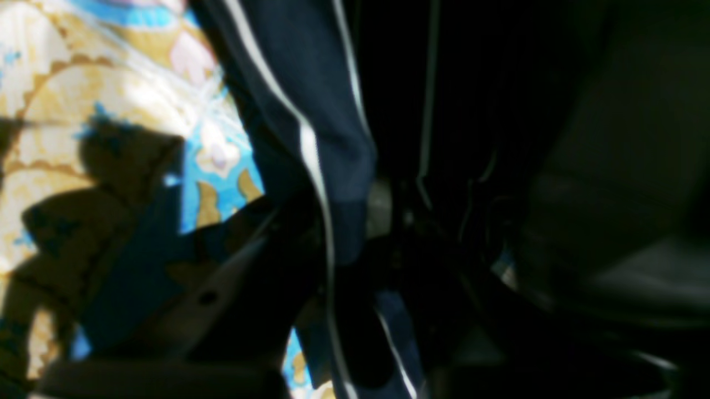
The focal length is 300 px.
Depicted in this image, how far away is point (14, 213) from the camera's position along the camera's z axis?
7.5 centimetres

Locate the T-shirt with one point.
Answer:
(310, 111)
